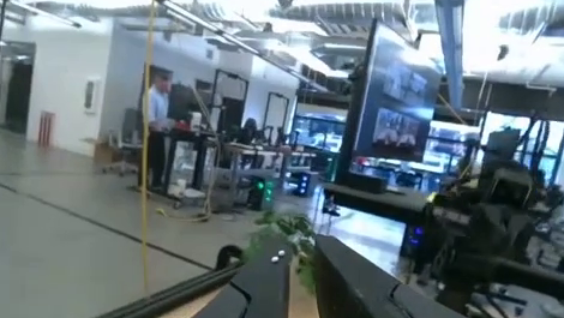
I want the depth gap: how far behind the point at x=185, y=143 is the point at x=113, y=149? Reply in plain English. The extra depth of the point at x=113, y=149 over the point at x=185, y=143 is 0.86 meters.
How much distance lies between the point at x=247, y=87 and the point at x=105, y=289, point to point? Reply in plain English. Measured point to point, the point at x=247, y=87 and the point at x=105, y=289 are 3.48 meters apart.
Please report the distance between the lens and the point at x=58, y=43. Reply in plain English. The camera is separated from the point at x=58, y=43 by 5.60 meters.
Estimate how far from the lens the point at x=105, y=289 is. Reply in plain English. Seen from the camera, the point at x=105, y=289 lies at a depth of 2.24 meters.
Give me the direct distance from the point at x=63, y=199 to the point at x=185, y=143. Reply in plain English. Measured point to point, the point at x=63, y=199 and the point at x=185, y=143 are 1.48 meters apart.
Estimate the distance from the camera to the point at x=63, y=199. Reply in plain English. From the lens, the point at x=63, y=199 is about 3.96 meters away.
